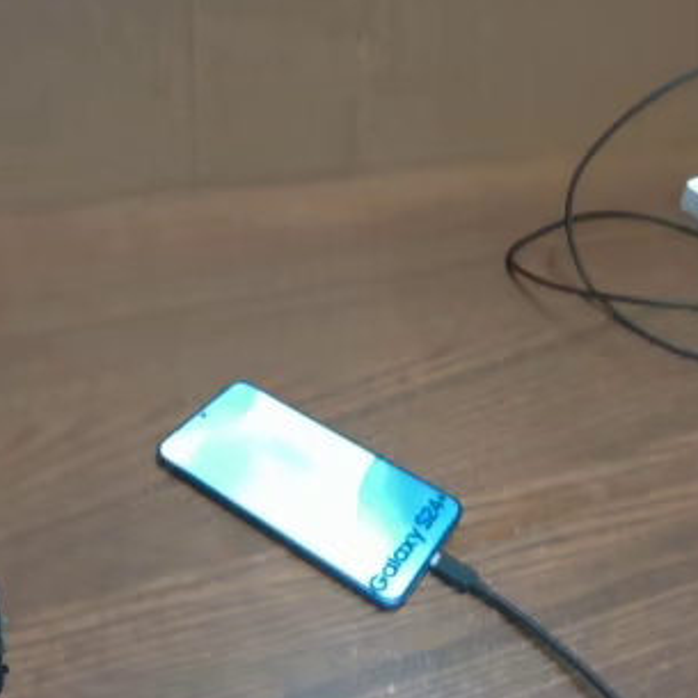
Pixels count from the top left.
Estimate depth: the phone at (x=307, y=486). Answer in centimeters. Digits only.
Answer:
39.6
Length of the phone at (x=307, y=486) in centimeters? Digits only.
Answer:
15.5
